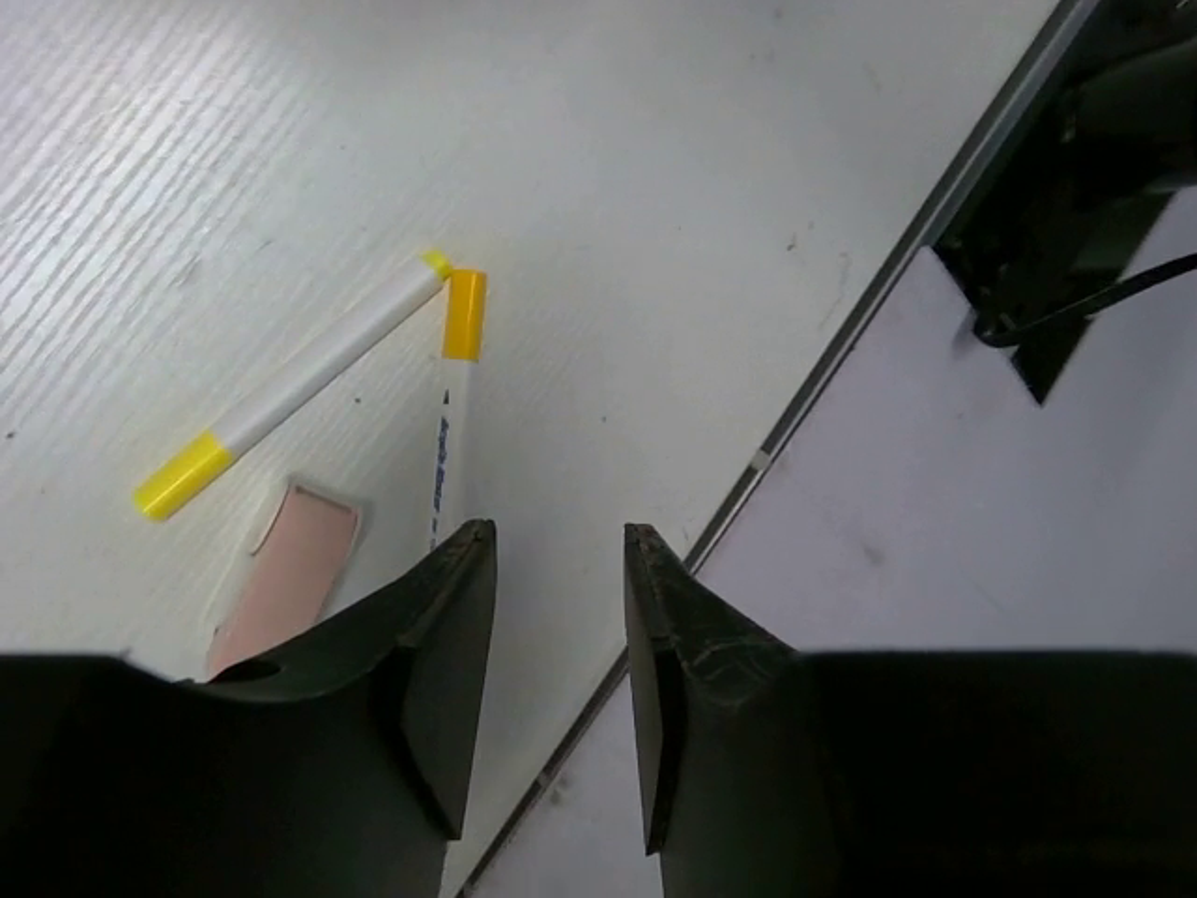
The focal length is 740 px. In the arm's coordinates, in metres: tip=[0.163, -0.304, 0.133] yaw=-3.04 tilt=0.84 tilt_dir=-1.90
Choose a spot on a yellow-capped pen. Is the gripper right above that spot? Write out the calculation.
Yellow-capped pen: at (468, 285)
Spot straight below the gripper: (425, 459)
Offset right in the image ≈ 0.014 m
Offset up in the image ≈ 0.060 m
Image right, in the arm's axes = (cos(yaw), sin(yaw)) = (cos(-3.04), sin(-3.04)) = (-0.995, -0.101)
Image up, in the arm's axes = (-sin(yaw), cos(yaw)) = (0.101, -0.995)
Move = offset right × image right + offset up × image up = 0.014 × (-0.995, -0.101) + 0.060 × (0.101, -0.995) = (-0.008, -0.061) m
Target = tip + move = (0.163, -0.304) + (-0.008, -0.061) = (0.155, -0.365) m
Distance to move = √((-0.008)² + (-0.061)²) = 0.062 m
Lined up (within 0.02 m)? 0.062 ≥ 0.02, so no
